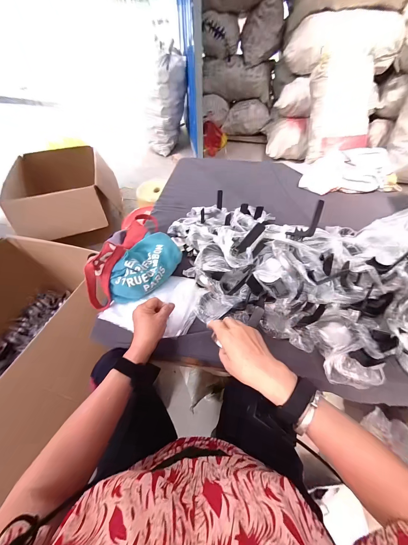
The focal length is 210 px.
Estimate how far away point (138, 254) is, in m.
0.505
